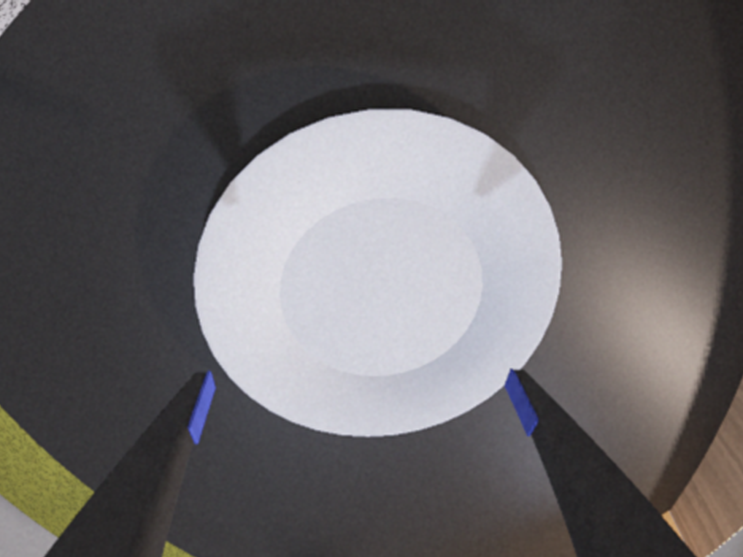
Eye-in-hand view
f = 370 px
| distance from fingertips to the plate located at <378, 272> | 8.3 cm. |
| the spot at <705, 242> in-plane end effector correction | Right 27.0 cm and up 2.2 cm. |
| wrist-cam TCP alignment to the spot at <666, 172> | Right 19.6 cm and up 6.5 cm. |
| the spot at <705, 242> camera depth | 18.3 cm. |
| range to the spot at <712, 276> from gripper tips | 31.4 cm. |
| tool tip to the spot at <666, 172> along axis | 8.8 cm. |
